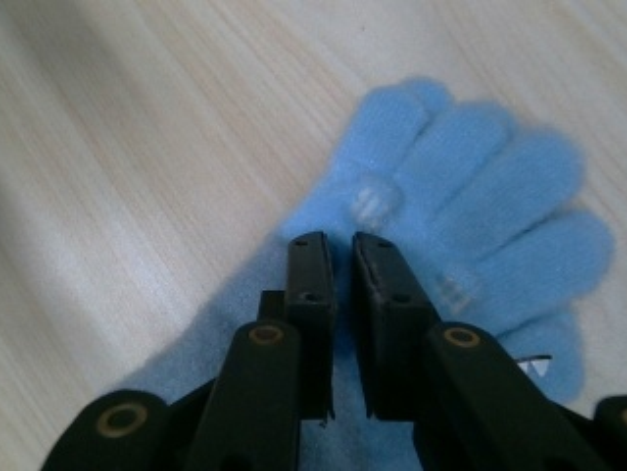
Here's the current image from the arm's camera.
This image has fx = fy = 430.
Input: Estimate the camera's range to the blue glove near x=467, y=185. Answer in a sentence.
Output: It's 11 cm away.
Input: Let me check the distance from the spot at x=28, y=334 to the blue glove near x=467, y=185. Tell me briefly.
Output: About 14 cm.
Input: What's the distance from my viewpoint to the spot at x=14, y=307? Answer in a sentence.
Output: It's roughly 13 cm from the lens.
